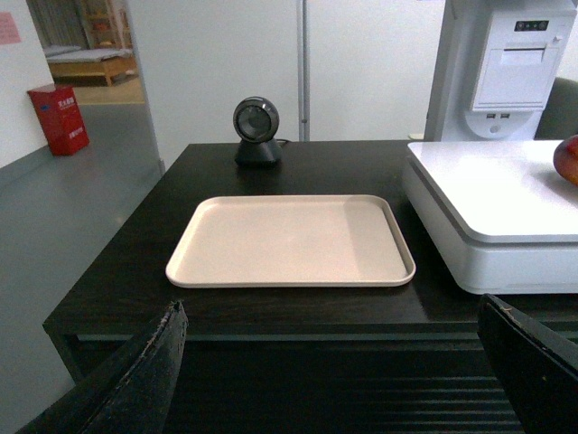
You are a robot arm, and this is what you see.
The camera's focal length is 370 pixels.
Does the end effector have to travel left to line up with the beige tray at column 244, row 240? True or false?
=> true
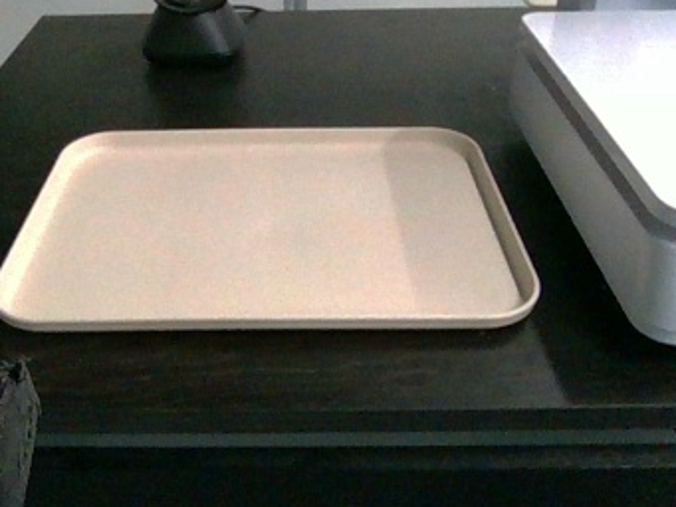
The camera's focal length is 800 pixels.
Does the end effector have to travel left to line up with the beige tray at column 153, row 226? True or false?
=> true
